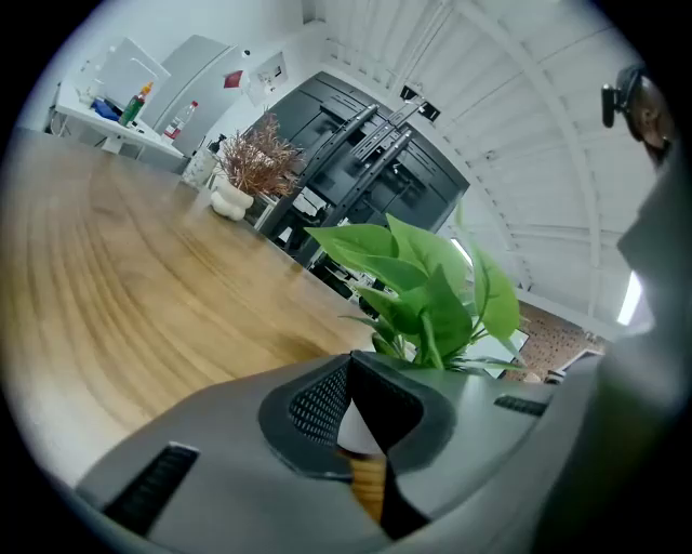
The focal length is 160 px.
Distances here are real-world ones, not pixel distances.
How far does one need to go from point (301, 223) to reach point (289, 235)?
17.3 cm

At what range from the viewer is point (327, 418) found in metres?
0.072

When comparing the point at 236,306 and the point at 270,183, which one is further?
the point at 270,183

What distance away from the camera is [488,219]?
7.300 ft

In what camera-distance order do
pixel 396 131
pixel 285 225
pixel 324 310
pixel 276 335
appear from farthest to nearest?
pixel 285 225 → pixel 396 131 → pixel 324 310 → pixel 276 335

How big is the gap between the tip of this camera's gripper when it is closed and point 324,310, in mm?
235

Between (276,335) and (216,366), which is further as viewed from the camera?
(276,335)

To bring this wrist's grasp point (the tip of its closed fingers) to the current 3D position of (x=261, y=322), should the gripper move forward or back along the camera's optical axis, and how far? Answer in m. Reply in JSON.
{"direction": "forward", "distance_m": 0.060}

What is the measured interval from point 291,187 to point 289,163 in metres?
0.079

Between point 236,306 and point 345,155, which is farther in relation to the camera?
point 345,155

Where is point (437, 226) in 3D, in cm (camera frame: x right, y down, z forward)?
(48.4, -26.1, 79.4)

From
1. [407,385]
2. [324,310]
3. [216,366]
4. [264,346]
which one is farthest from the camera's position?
[324,310]

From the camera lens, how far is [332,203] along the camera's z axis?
69.1cm

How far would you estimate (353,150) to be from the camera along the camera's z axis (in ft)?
2.026

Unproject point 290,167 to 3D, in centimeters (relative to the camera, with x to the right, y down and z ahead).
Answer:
(-14.1, -27.0, 35.2)

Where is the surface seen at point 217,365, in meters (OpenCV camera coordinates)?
(-0.097, 0.068, 0.095)

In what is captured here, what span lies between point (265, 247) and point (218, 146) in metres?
0.328

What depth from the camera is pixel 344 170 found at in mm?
673

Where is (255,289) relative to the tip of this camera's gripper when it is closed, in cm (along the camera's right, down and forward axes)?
(-13.9, -3.3, 10.7)

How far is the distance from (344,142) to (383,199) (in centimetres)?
31.6

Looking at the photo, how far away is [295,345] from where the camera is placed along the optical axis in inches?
7.11

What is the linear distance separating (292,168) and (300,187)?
0.253 metres

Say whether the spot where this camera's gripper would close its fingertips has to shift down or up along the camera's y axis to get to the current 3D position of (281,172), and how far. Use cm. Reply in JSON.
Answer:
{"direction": "up", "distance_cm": 31.0}

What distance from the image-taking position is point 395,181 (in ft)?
2.387

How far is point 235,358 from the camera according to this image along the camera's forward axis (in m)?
0.111

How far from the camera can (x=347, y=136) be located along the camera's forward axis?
0.577 metres

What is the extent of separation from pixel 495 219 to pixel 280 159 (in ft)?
9.807
